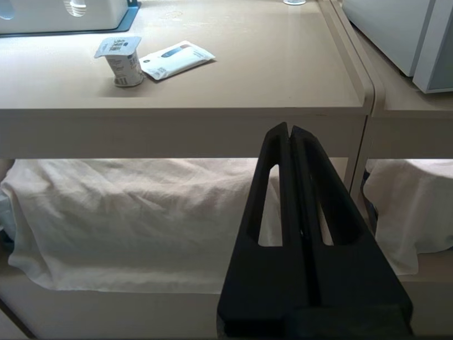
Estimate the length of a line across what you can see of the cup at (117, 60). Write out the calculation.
True size ≈ 7.7 cm
Edges: (116, 37), (120, 87)
Size in pixels = sqrt((120 - 116)^2 + (87 - 37)^2) = 50 px
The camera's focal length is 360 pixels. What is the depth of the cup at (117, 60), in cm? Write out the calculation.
Distance = focal length * true size / size in pixels = 360 * 7.7 / 50 = 55.4 cm
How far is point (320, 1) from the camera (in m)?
0.88
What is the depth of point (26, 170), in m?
0.88
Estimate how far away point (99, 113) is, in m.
0.53
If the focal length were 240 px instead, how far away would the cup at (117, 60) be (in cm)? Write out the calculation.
Distance = focal length * true size / size in pixels = 240 * 7.7 / 50 = 37.0 cm
